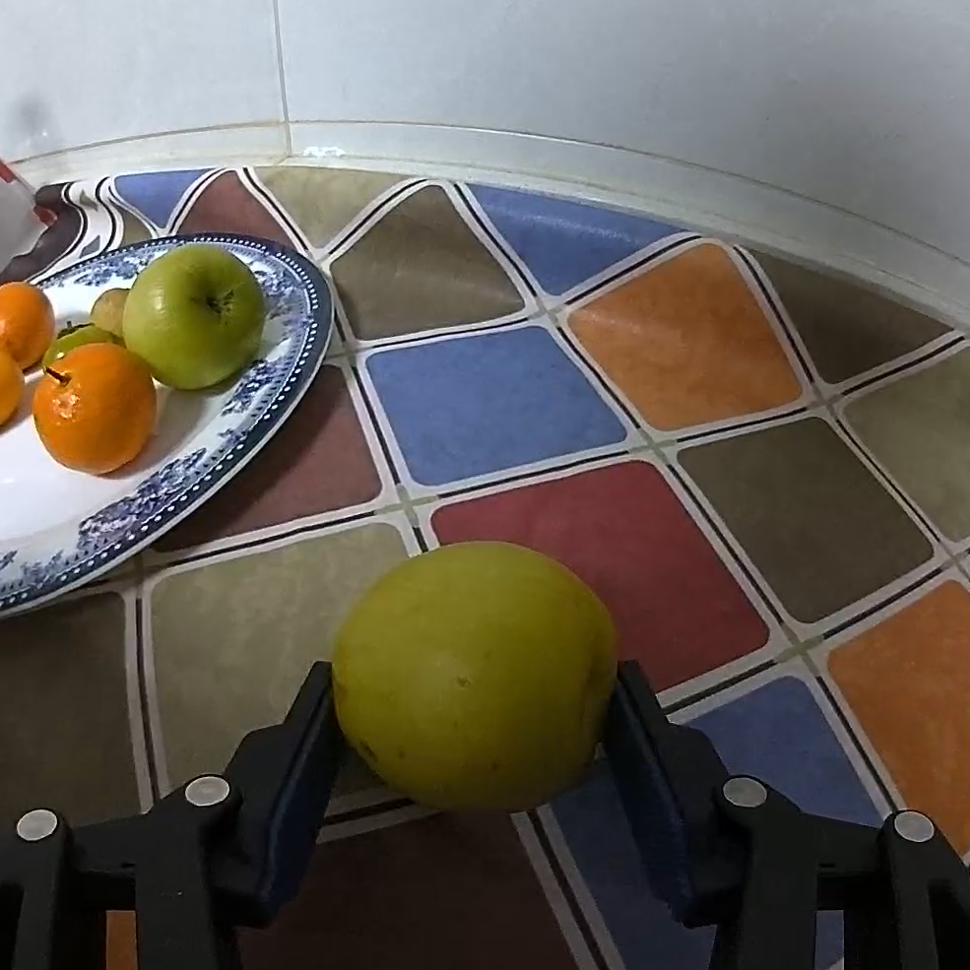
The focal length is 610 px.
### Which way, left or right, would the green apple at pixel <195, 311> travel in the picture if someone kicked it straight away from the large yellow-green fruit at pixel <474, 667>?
Left

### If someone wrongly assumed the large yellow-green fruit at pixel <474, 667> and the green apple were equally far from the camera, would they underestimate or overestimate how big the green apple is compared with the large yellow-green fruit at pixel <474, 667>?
Underestimate

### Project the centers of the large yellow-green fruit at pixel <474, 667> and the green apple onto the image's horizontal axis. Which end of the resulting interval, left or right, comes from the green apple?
Left

